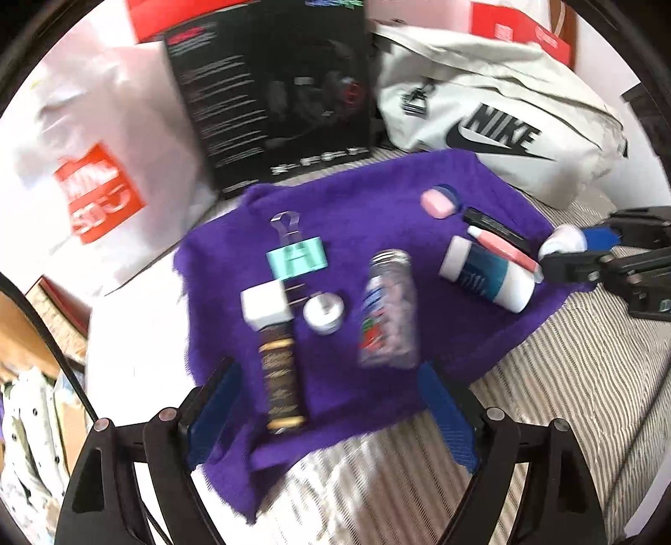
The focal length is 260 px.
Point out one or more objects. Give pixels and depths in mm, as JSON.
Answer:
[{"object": "purple towel", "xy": [378, 201], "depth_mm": 262}]

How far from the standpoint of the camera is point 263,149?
0.272 metres

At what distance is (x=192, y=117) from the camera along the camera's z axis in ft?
0.673

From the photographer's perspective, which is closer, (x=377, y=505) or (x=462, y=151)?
(x=377, y=505)

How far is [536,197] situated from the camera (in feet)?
0.869

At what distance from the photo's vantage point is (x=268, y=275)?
0.221 m

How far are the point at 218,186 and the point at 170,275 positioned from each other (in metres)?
0.123

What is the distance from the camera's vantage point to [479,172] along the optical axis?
252 millimetres

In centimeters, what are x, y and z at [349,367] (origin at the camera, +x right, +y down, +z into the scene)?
(1.0, 6.5, 17.1)

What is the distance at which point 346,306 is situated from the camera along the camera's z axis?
0.198 metres

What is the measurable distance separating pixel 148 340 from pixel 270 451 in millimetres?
175

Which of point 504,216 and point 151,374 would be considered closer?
point 151,374

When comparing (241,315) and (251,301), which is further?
(241,315)

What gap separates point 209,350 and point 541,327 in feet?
0.895

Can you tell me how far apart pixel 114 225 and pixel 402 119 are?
34.8 centimetres

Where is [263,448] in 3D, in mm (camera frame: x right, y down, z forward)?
(-40, 96, 114)

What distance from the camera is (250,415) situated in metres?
0.148

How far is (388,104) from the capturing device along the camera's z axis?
0.924 feet
